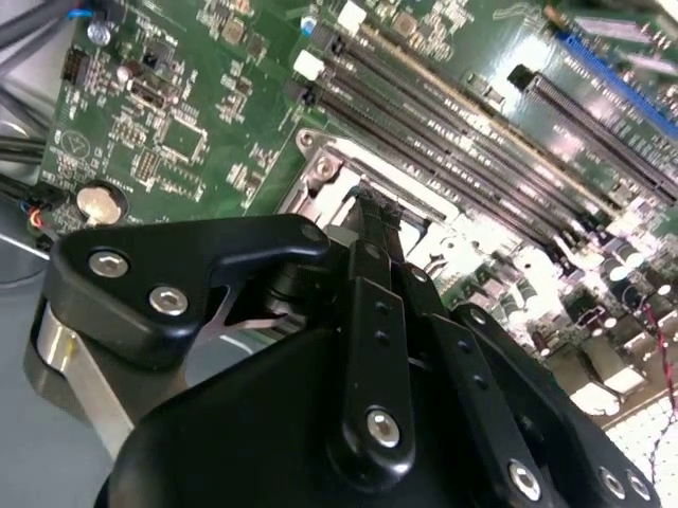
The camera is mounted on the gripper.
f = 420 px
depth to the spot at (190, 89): 16.9 cm
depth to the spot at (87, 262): 7.1 cm
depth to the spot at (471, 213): 19.3 cm
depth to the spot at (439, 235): 19.6 cm
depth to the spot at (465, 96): 16.5 cm
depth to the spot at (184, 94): 17.0 cm
